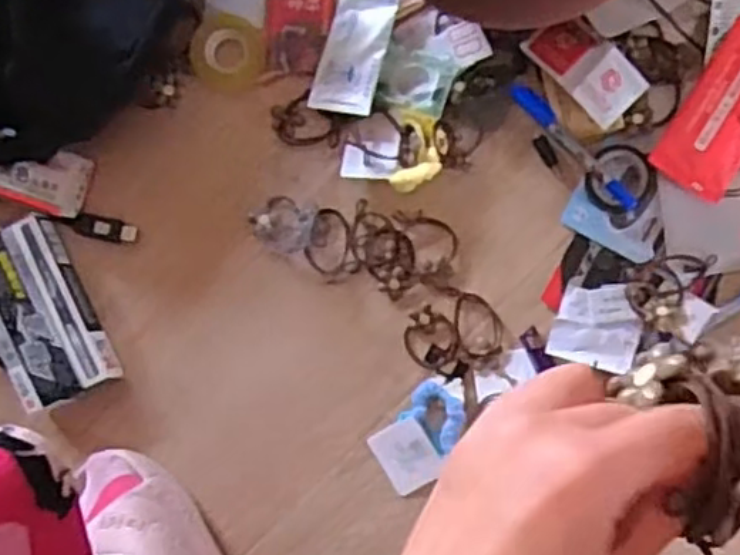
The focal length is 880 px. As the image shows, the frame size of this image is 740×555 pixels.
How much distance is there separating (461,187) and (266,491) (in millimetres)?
298

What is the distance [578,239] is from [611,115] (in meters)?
0.099

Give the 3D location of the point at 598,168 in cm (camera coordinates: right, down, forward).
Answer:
(18.0, -8.5, 68.6)

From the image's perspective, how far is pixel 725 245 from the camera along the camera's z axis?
673 millimetres

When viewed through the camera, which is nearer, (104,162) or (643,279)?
(643,279)

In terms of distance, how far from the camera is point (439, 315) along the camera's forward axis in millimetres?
712

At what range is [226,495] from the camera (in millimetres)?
735

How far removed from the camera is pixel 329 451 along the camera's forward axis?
72.7cm

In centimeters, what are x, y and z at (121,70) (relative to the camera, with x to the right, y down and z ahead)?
(-19.5, -16.3, 73.7)

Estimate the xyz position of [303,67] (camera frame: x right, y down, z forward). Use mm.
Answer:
(-52, -170, 741)

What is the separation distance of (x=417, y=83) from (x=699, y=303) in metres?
0.284

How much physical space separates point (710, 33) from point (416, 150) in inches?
9.70

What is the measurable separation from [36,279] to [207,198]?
5.88 inches

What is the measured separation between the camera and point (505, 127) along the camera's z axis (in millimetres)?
708

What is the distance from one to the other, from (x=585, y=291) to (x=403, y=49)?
24.2 centimetres

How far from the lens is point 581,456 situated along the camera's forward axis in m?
0.233

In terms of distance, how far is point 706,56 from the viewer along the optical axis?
681mm

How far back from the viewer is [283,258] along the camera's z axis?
0.734m

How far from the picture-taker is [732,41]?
2.219 ft

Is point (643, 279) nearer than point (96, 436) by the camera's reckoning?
Yes
